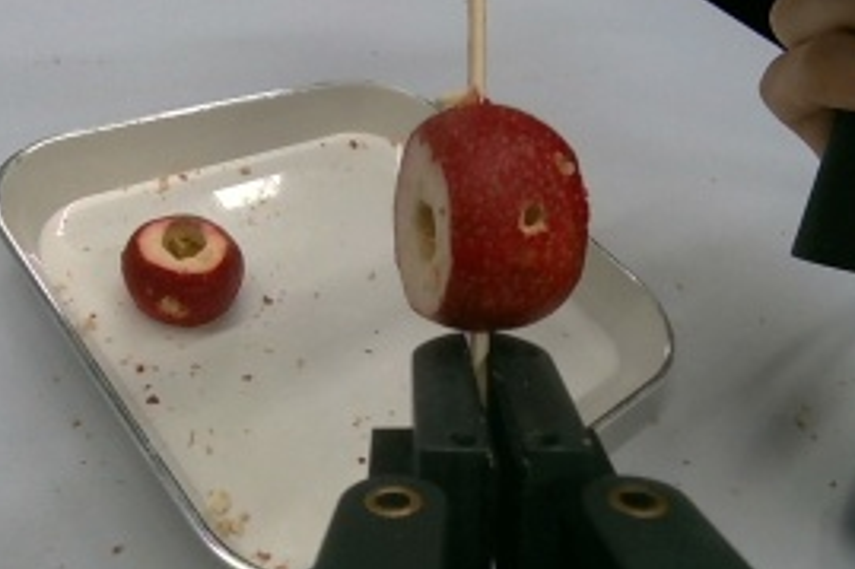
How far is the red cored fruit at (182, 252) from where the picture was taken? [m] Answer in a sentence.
Seen from the camera, the red cored fruit at (182, 252) lies at a depth of 0.175 m.

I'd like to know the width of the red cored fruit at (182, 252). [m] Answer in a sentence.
The physical width of the red cored fruit at (182, 252) comes out to 0.028 m.

